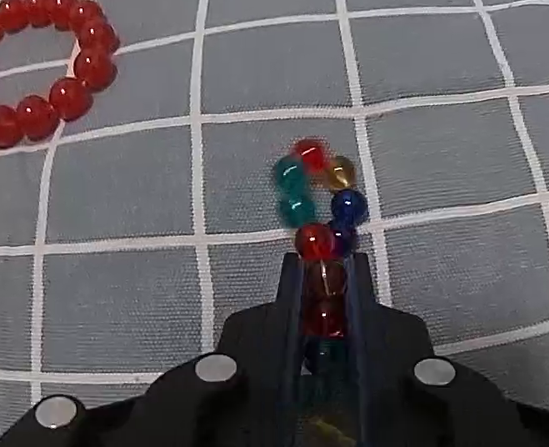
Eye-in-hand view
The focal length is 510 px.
Estimate how far point [112, 311] lies from point [320, 70] in the physical scene.
Answer:
It's about 96 millimetres.
Tell me the distance from the camera to point [12, 394].
Answer:
Close to 128 millimetres.
What's the length of the vector from point [83, 386] to point [12, 394]?
Answer:
It's about 24 millimetres.
Give me the range from the camera to point [172, 27].
Answer:
The camera is 171 millimetres from point [172, 27].
